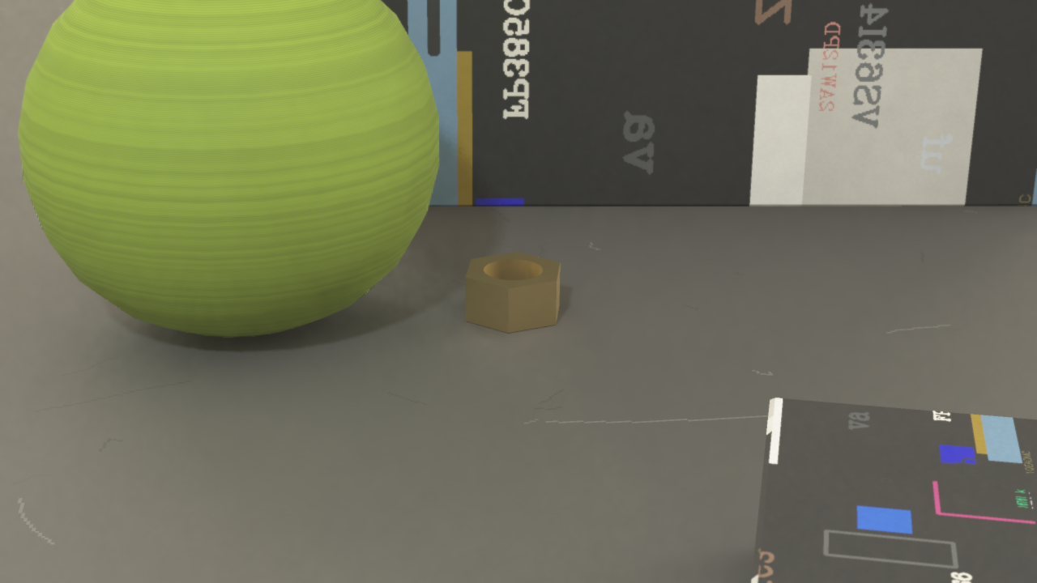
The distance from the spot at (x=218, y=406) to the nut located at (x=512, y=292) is 6.7 cm.
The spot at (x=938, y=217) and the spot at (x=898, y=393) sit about 11.1 cm from each other.
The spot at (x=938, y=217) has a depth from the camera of 41.7 cm.
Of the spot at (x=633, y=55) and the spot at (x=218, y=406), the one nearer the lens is the spot at (x=218, y=406).
